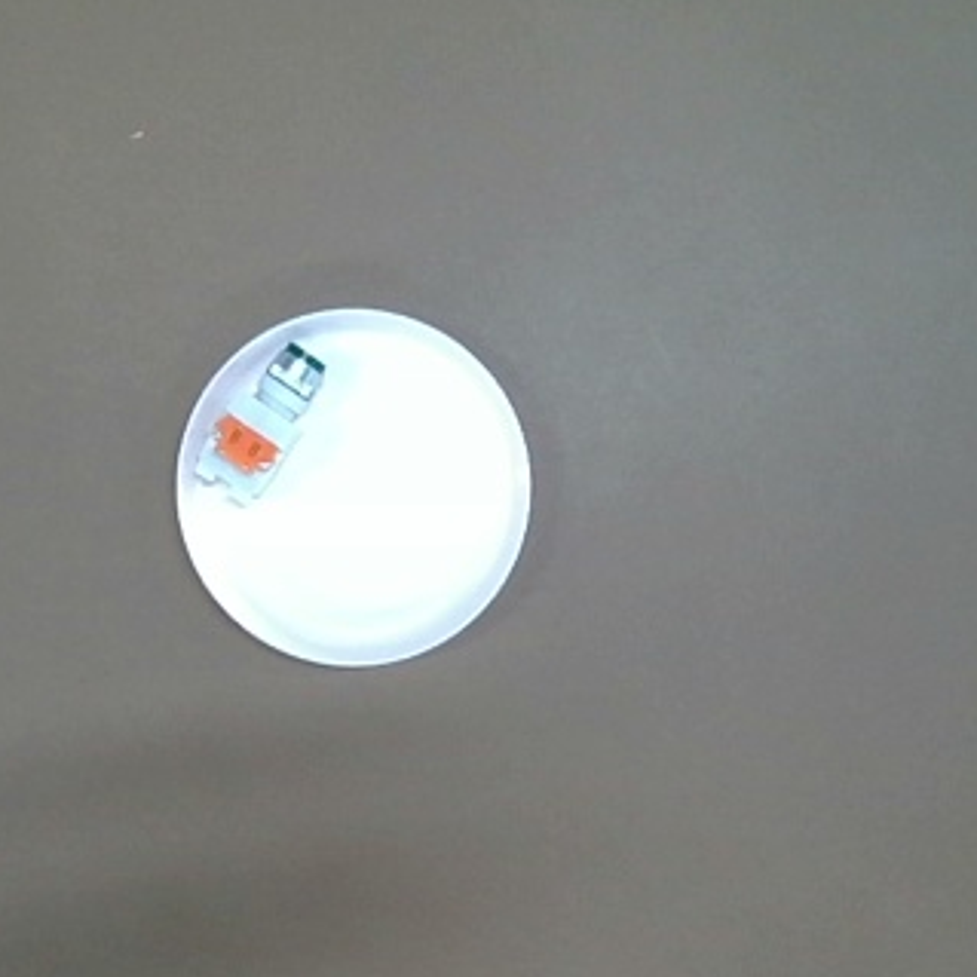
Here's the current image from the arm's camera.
Estimate the plate's real width, not how big it looks in the image. Measure in inches. Around 7.3in
What is the depth value of the plate? Measure in inches. Around 24.8in
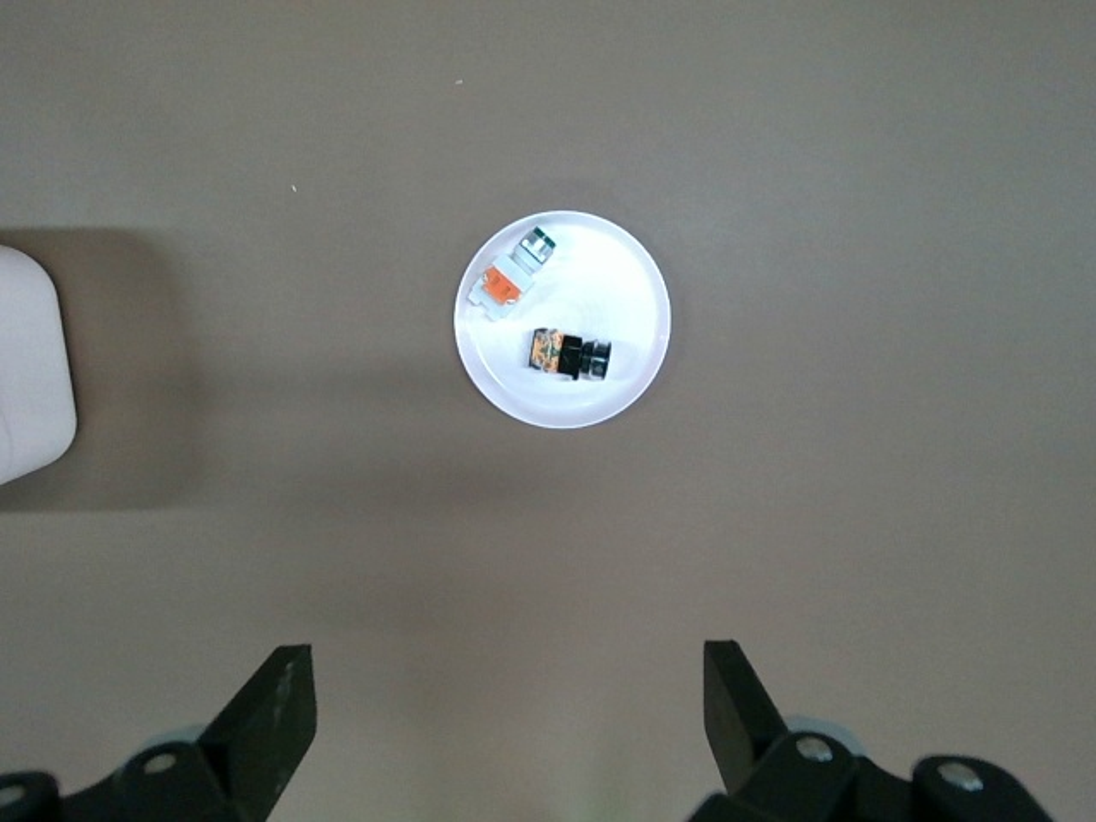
What is the depth value of the plate? Measure in inches. Around 22.5in
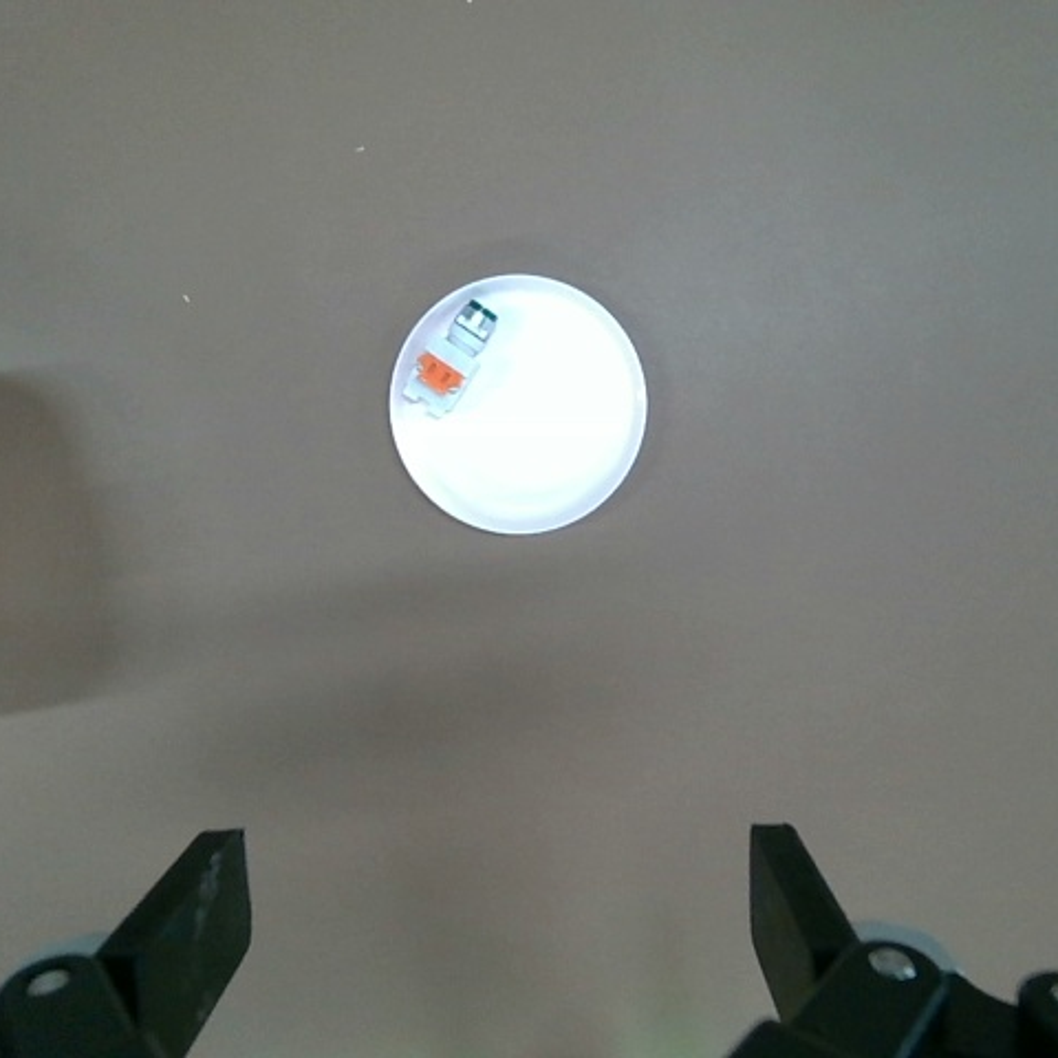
What is the depth value of the plate? Measure in inches. Around 24.7in
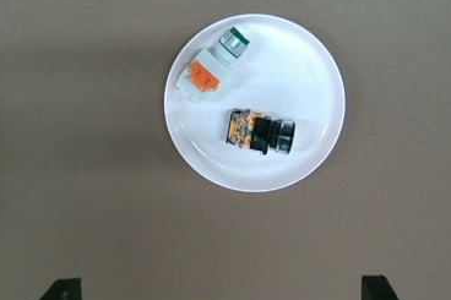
What is the depth value of the plate? Measure in inches. Around 19.2in
